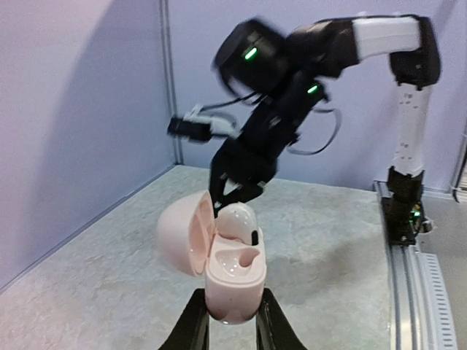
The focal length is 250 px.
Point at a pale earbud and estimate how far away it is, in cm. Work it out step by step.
Position in the image: (236, 222)
Edge pixels: (216, 224), (257, 224)
Size in pixels = 257 - 216 = 41 px
Real size: about 1.6 cm
Distance from the camera = focal length * real size / size in pixels = 250 * 1.6 / 41 = 9.8 cm
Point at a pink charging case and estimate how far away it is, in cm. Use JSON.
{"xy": [192, 244], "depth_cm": 7.8}
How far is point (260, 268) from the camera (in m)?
0.079
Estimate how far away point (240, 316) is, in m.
0.074
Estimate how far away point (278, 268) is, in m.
0.438
